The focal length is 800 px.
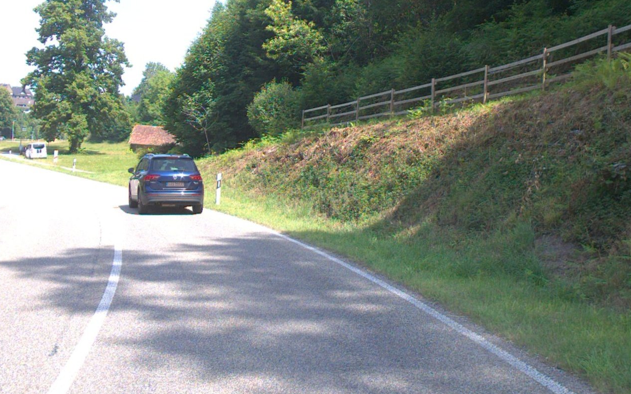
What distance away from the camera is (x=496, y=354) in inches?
258

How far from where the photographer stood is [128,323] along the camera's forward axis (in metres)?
7.61

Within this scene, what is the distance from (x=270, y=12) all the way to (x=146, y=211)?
25905 millimetres

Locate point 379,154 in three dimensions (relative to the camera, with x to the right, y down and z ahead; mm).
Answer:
(1862, -1194, 23505)

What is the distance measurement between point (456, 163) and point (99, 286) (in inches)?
400

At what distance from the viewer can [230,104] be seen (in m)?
53.3

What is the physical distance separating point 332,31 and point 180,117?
13.8m

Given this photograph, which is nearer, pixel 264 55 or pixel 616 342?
pixel 616 342

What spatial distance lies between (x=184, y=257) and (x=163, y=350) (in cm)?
622

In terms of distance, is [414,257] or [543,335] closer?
[543,335]

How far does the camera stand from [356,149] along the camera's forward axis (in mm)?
24896

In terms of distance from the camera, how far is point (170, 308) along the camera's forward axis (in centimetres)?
835

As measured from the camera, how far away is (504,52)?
26.8m

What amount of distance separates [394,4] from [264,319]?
108 ft

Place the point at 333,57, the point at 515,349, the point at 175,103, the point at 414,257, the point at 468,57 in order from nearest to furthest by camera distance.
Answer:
the point at 515,349 < the point at 414,257 < the point at 468,57 < the point at 333,57 < the point at 175,103

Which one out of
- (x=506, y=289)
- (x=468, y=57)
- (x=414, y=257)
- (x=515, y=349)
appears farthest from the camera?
(x=468, y=57)

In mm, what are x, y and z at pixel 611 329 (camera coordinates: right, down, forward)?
(2565, 1093, 7128)

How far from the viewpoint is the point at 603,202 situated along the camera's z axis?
11134mm

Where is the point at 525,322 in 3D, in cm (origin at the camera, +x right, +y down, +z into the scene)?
(191, 109, 748)

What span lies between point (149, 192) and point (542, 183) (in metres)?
11.3

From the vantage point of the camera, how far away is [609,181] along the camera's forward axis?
11.1 metres

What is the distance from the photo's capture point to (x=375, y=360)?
20.7 ft

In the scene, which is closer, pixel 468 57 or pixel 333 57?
pixel 468 57
